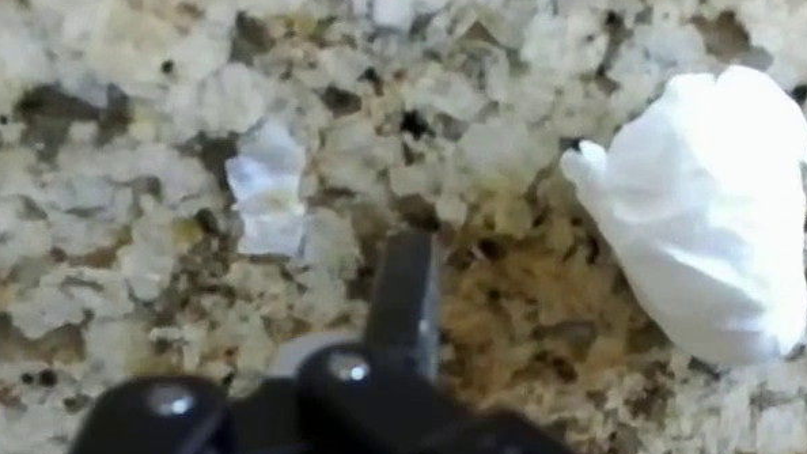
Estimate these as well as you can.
Width of the skin flake please. Report lengths in millimetres. Number only. 14
Check the length of the skin flake. Report lengths in millimetres. Number only. 28
Tell me which of the white garlic bulb and the skin flake is more distant from the lens. skin flake
Distance from the white garlic bulb located at (x=716, y=218) to the skin flake located at (x=272, y=192) in millimetres? Number only. 89
